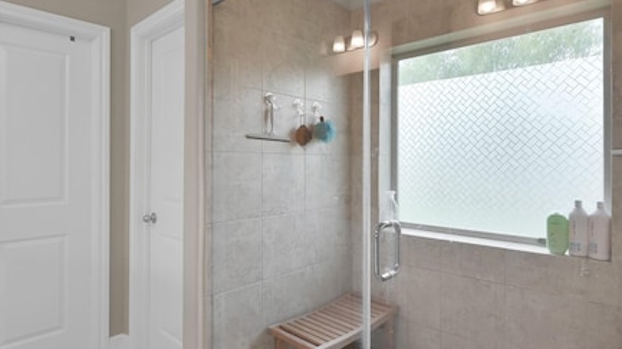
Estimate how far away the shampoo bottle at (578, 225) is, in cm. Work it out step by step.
Edge pixels: (578, 199), (578, 256)
True size ≈ 19.1 cm
Size in pixels = 256 - 199 = 57 px
Focal length ≈ 380 px
Distance from the camera = focal length · true size / size in pixels = 380 · 19.1 / 57 = 127.3 cm
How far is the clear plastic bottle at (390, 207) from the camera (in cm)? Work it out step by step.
Edge pixels: (389, 190), (389, 221)
True size ≈ 12.2 cm
Size in pixels = 221 - 190 = 31 px
Distance from the camera = focal length · true size / size in pixels = 380 · 12.2 / 31 = 149.5 cm
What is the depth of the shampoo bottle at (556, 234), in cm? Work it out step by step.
Edge pixels: (557, 212), (557, 255)
True size ≈ 14.6 cm
Size in pixels = 255 - 212 = 43 px
Distance from the camera = focal length · true size / size in pixels = 380 · 14.6 / 43 = 129.0 cm
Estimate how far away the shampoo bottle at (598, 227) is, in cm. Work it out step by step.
Edge pixels: (600, 201), (600, 260)
True size ≈ 19.4 cm
Size in pixels = 260 - 201 = 59 px
Distance from the camera = focal length · true size / size in pixels = 380 · 19.4 / 59 = 124.9 cm
